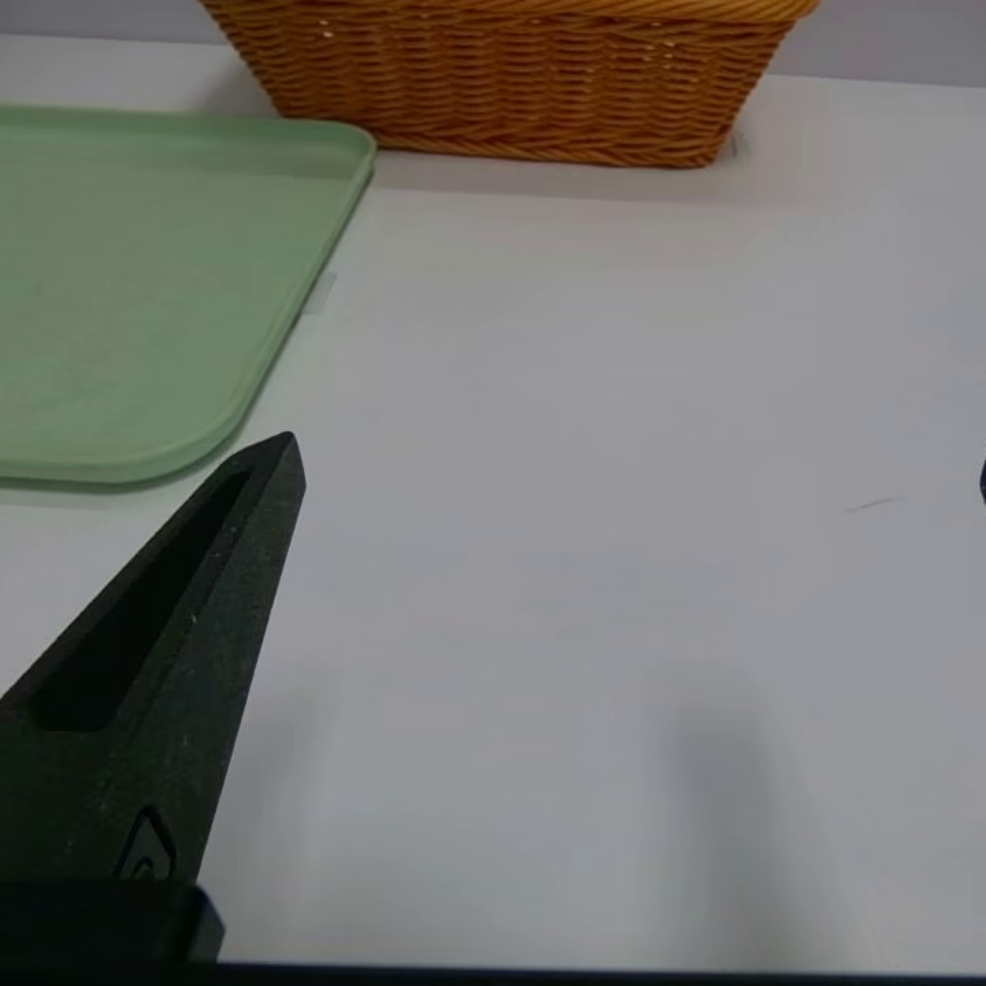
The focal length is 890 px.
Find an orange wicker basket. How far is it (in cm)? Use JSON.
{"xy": [547, 80], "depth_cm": 41.3}
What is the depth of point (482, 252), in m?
0.38
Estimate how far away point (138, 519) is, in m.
0.25
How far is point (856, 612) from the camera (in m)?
0.24
